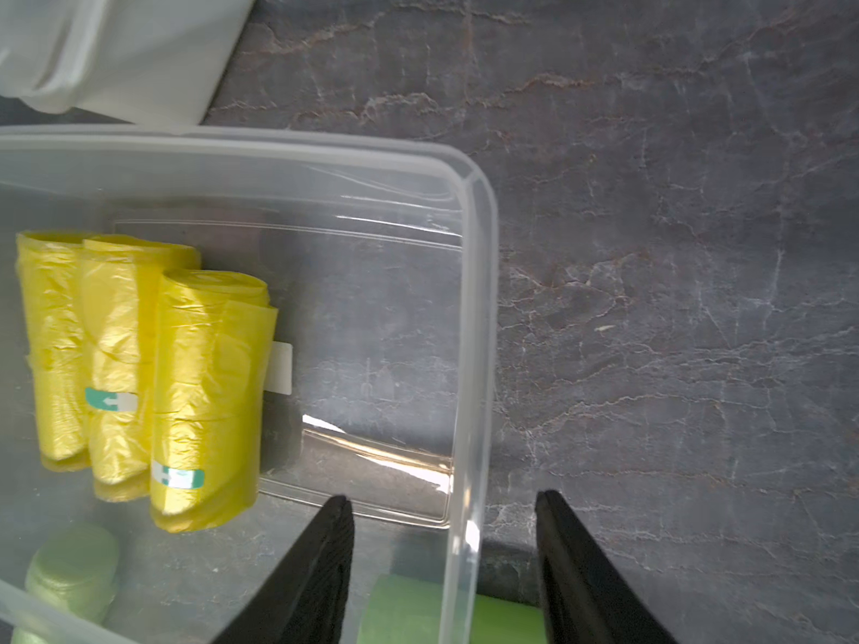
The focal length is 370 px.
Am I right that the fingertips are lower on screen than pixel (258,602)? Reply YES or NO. NO.
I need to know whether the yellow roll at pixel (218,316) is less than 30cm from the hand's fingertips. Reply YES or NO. YES.
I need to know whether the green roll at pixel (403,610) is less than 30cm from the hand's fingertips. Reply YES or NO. YES.
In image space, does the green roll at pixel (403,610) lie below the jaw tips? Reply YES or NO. YES.
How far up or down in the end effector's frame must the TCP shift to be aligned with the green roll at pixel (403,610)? 12.6cm down.
